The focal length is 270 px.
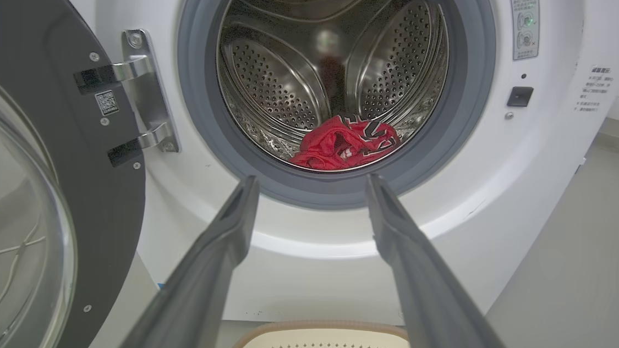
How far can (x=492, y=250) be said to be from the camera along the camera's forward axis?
1.305 ft

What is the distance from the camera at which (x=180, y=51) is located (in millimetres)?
284

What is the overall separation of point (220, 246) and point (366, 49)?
653mm

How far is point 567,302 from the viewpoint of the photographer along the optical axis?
57.3 centimetres

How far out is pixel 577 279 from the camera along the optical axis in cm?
61.7

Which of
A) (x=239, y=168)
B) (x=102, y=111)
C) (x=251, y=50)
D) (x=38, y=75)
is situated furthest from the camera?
(x=251, y=50)

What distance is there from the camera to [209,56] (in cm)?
29.6

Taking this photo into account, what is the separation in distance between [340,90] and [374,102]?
9.5 centimetres

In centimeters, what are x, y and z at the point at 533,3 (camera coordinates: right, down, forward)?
(21.2, -16.2, 23.8)

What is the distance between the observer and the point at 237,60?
66.4 centimetres

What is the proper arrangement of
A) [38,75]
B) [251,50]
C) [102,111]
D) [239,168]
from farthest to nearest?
[251,50] → [239,168] → [102,111] → [38,75]

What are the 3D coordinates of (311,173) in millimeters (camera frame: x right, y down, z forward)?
(2, -1, 455)

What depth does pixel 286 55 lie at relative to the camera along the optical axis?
25.29 inches

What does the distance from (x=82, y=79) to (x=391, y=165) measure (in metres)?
0.365

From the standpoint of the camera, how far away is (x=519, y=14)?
24.4 centimetres

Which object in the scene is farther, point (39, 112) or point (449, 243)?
point (449, 243)

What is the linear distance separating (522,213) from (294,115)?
0.546 meters

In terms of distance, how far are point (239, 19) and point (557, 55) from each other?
1.922 ft

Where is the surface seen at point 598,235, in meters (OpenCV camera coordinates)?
(0.824, 0.176, 0.720)

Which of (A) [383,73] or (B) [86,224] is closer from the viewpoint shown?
(B) [86,224]

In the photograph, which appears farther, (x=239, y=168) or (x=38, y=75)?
(x=239, y=168)

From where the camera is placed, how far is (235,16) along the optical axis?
59.7 centimetres

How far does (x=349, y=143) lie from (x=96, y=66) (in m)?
0.340
